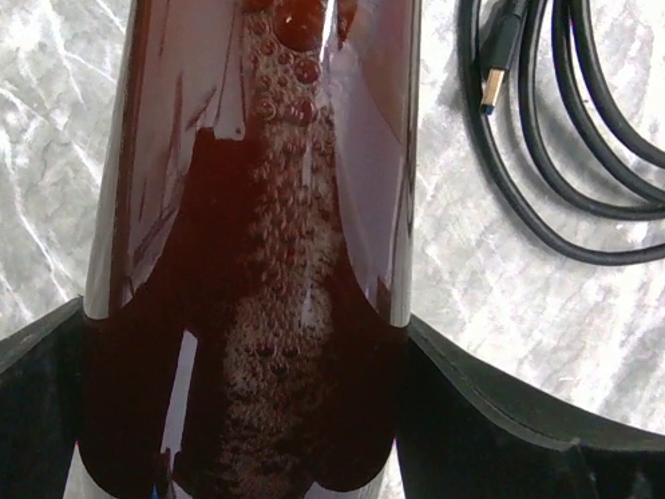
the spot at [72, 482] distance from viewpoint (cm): 21.0
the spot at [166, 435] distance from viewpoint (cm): 9.4
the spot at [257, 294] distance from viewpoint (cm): 8.9
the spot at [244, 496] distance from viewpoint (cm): 9.6
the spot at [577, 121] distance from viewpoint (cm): 21.1
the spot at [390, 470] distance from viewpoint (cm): 24.6
